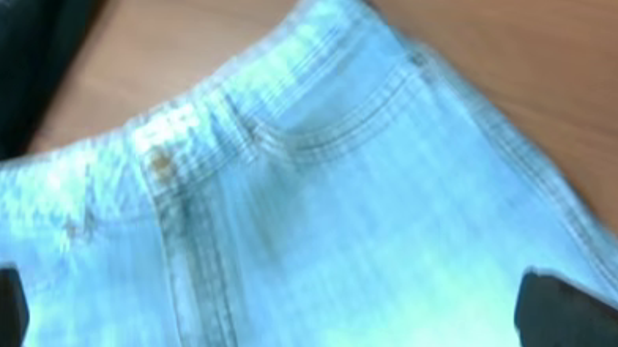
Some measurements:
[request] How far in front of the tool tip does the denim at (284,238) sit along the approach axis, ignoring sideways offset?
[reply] Approx. 0.178 m.
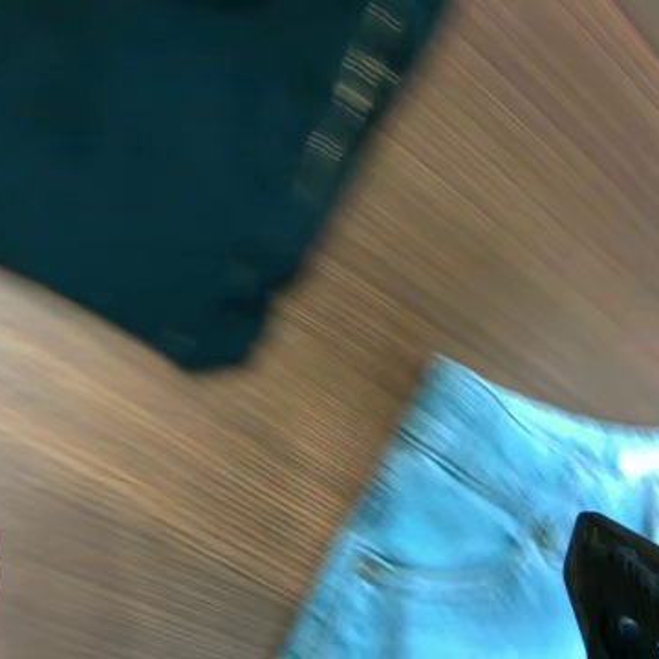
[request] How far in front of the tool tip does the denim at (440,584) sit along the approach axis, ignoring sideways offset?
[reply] Approx. 0.127 m.
